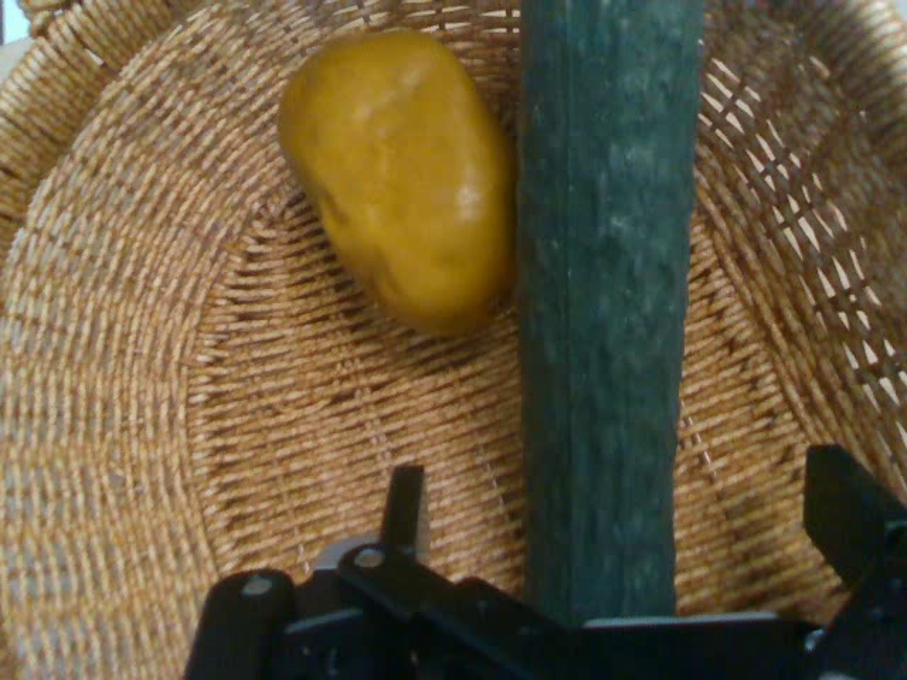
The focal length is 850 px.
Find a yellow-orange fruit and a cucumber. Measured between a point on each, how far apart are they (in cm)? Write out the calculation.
Yellow-orange fruit: pixel (404, 176), depth ≈ 21.4 cm
Cucumber: pixel (610, 284), depth ≈ 18.1 cm
Offset across the image ≈ 5.4 cm
Depth offset = 21.4 - 18.1 = 3.3 cm
Straight-line distance = √(offset across the image² + depth offset²) = √(5.4² + 3.3²) = 6.3 cm
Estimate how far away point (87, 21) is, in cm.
23.2
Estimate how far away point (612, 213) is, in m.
0.179
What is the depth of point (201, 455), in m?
0.265
